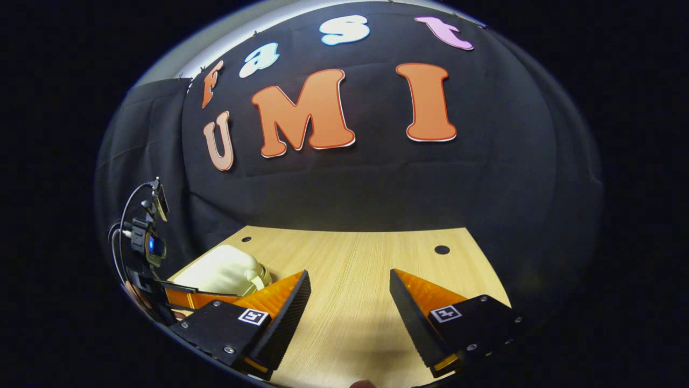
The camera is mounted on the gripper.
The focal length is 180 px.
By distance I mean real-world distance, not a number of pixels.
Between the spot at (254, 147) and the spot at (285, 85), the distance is 28.9 centimetres.
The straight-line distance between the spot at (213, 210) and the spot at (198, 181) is 22.5 centimetres.
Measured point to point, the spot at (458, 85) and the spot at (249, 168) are 82.1 centimetres apart.
